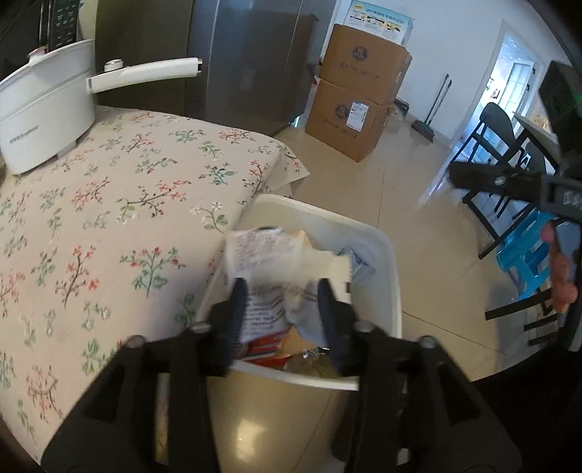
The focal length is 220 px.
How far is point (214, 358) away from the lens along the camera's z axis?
6.7cm

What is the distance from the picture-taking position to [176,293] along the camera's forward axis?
0.146 meters

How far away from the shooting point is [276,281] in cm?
12.7

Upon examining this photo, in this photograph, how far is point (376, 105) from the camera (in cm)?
78.4

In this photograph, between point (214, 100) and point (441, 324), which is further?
point (441, 324)

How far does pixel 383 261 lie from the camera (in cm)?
29.7

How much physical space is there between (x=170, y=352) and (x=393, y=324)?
24.2 cm

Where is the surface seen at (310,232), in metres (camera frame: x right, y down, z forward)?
(0.044, 0.005, 0.338)

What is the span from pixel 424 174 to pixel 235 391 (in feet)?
4.734

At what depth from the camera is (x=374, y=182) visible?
3.014 feet

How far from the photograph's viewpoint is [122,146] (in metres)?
0.248

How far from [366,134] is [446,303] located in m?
0.767

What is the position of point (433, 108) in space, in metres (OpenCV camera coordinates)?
(1.642, -1.305, 1.747)

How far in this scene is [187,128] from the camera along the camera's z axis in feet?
0.985

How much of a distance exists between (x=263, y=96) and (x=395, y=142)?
1177mm

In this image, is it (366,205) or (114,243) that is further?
(366,205)

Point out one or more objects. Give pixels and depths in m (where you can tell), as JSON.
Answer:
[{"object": "white trash bin", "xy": [378, 237], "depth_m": 0.307}, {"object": "blue stool", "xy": [527, 254]}, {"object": "crumpled white printed wrapper", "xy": [262, 254], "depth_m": 0.127}]

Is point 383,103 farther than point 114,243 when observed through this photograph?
Yes
